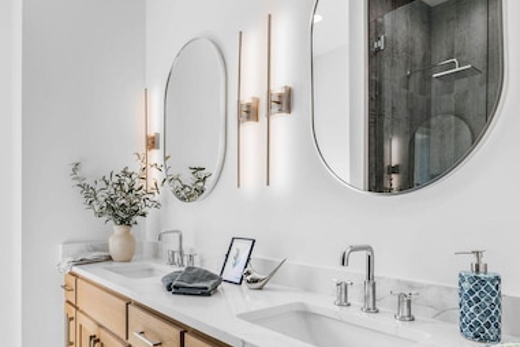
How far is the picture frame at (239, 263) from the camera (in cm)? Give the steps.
Edge pixels: (244, 237), (229, 283)
Real size ≈ 20.8 cm
Size in pixels = √((244 − 229)² + (283 − 237)²) = 48 px
Focal length ≈ 420 px
Depth = focal length × real size ÷ size in pixels = 420 × 20.8 ÷ 48 = 182.0 cm
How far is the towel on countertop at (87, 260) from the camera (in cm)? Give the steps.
Edge pixels: (58, 267), (109, 253)
Real size ≈ 29.9 cm
Size in pixels = √((109 − 58)² + (267 − 253)²) = 53 px
Depth = focal length × real size ÷ size in pixels = 420 × 29.9 ÷ 53 = 236.9 cm
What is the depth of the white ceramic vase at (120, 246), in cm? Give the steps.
Edge pixels: (121, 225), (121, 262)
Real size ≈ 21.8 cm
Size in pixels = 262 − 225 = 37 px
Depth = focal length × real size ÷ size in pixels = 420 × 21.8 ÷ 37 = 247.5 cm
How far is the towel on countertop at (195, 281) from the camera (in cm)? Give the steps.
Edge pixels: (162, 279), (221, 283)
Real size ≈ 21.6 cm
Size in pixels = √((221 − 162)² + (283 − 279)²) = 59 px
Depth = focal length × real size ÷ size in pixels = 420 × 21.6 ÷ 59 = 153.8 cm
